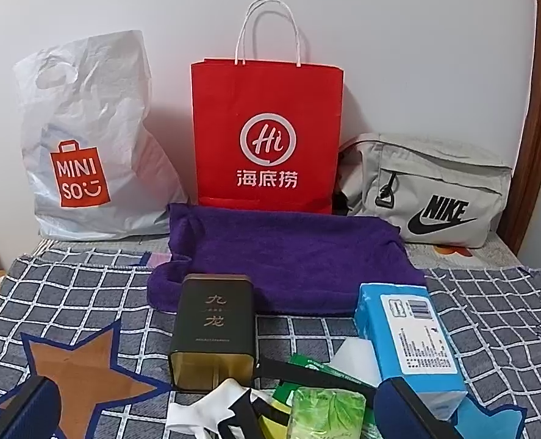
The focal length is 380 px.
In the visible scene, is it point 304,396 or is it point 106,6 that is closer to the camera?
point 304,396

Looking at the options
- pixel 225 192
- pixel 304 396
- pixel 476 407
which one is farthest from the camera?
pixel 225 192

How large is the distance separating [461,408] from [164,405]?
1.045 feet

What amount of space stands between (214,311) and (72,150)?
31.0cm

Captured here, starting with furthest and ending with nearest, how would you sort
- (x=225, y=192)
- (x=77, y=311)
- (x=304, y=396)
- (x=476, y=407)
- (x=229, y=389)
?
(x=225, y=192) → (x=77, y=311) → (x=476, y=407) → (x=229, y=389) → (x=304, y=396)

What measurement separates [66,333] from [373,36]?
0.689 meters

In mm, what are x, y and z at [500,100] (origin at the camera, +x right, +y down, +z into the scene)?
(509, -275, 684)

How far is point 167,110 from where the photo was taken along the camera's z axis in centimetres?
65.4

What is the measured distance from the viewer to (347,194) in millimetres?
643

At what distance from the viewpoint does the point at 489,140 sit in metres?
0.724

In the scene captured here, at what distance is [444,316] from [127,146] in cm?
49.3

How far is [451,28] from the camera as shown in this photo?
24.24 inches

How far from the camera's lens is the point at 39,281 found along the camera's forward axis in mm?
453

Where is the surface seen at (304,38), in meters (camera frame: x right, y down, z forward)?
(0.068, -0.325, 0.618)

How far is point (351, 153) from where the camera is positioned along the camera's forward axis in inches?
25.72

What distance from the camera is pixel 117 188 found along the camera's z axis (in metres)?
0.503

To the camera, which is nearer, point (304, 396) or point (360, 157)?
point (304, 396)

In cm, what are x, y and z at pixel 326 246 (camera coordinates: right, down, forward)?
(8.9, 4.2, 59.6)

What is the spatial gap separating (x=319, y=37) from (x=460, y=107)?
32.1cm

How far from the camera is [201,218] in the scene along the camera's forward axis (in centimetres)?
60.4

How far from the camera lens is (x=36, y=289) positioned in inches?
17.34

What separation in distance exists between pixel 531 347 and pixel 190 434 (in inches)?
18.20
